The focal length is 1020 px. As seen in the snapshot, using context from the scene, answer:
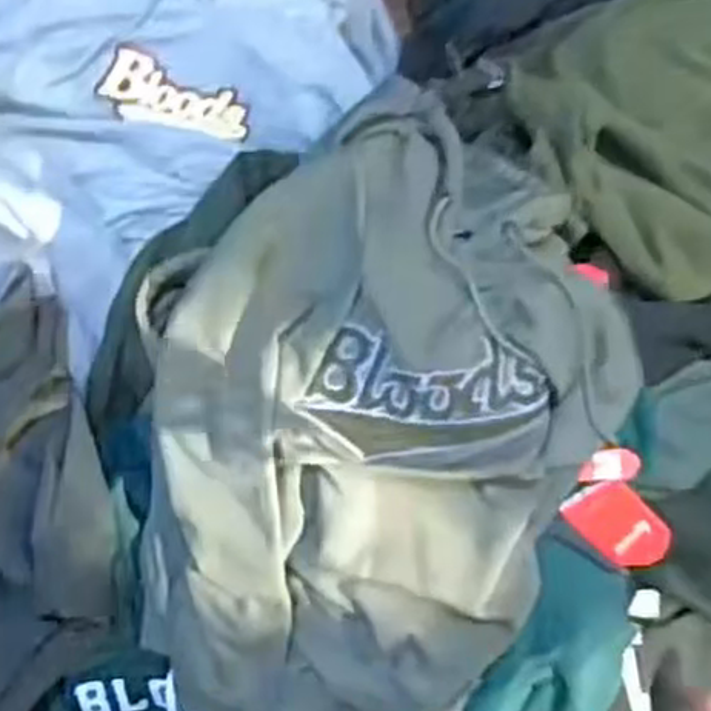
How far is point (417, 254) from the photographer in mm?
907

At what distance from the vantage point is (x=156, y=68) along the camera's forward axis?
1.199m

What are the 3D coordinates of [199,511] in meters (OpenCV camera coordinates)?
(-0.147, 0.141, 0.976)

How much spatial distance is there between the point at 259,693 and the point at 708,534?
1.598ft

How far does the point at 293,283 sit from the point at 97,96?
0.450 meters

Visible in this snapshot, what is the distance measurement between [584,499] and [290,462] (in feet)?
0.924

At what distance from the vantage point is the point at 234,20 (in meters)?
1.177

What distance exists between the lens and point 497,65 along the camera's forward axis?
1.211 m

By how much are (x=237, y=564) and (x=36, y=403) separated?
0.890 ft

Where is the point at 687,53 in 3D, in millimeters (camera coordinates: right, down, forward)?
(370, -339, 1120)

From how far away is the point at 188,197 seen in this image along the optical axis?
117.5 cm

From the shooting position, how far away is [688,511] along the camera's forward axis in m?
1.096

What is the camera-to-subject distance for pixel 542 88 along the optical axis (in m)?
1.204

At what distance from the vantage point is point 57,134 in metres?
1.181

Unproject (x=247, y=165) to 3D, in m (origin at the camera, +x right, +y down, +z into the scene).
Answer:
(-0.124, -0.218, 1.140)

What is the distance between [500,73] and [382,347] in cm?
46.9

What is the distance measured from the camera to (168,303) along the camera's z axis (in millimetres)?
984

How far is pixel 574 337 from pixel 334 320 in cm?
21.3
